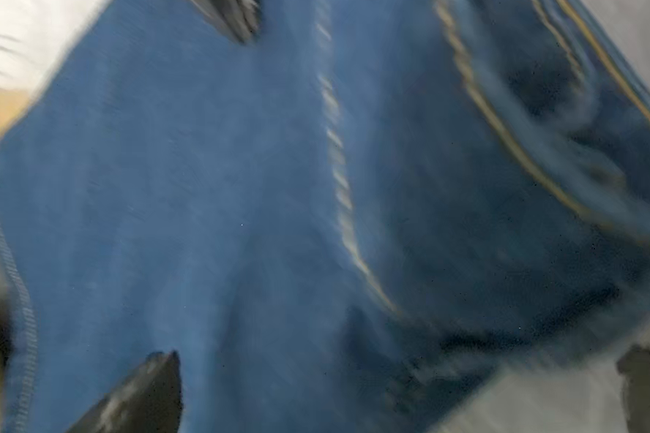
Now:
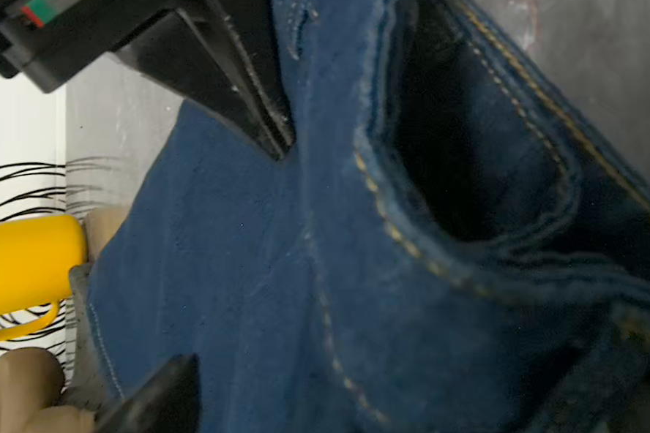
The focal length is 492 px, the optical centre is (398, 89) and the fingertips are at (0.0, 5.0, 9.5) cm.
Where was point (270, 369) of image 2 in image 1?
[234, 254]
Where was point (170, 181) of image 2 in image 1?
[101, 58]
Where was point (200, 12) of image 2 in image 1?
out of view
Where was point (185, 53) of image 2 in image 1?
out of view
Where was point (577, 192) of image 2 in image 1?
[596, 96]
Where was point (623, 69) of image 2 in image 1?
out of view
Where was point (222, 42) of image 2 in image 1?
out of view
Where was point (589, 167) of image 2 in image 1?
[602, 75]
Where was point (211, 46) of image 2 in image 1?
out of view
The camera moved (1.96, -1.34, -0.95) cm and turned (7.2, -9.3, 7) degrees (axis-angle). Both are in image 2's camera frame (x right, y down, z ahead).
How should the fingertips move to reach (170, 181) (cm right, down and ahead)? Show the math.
Match in image 1: (101, 58)
Lens distortion: small, but non-square pixels can throw off triangulation
Estimated depth ≈ 25.6 cm
Right of the camera ≈ -11.8 cm
Down from the camera ≈ 4.4 cm
From the fingertips = (right, down, depth) − fingertips = (-11.8, 4.4, 25.6) − (0.0, 5.0, 9.5) = (-11.8, -0.6, 16.1) cm
Between the fingers? no
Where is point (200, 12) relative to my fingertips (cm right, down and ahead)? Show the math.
Match in image 1: out of view, so can't triangulate
Estimated depth ≈ 15.0 cm
Right of the camera ≈ -6.0 cm
Down from the camera ≈ -2.2 cm
From the fingertips = (right, down, depth) − fingertips = (-6.0, -2.2, 15.0) − (0.0, 5.0, 9.5) = (-6.0, -7.2, 5.5) cm
Between the fingers? no
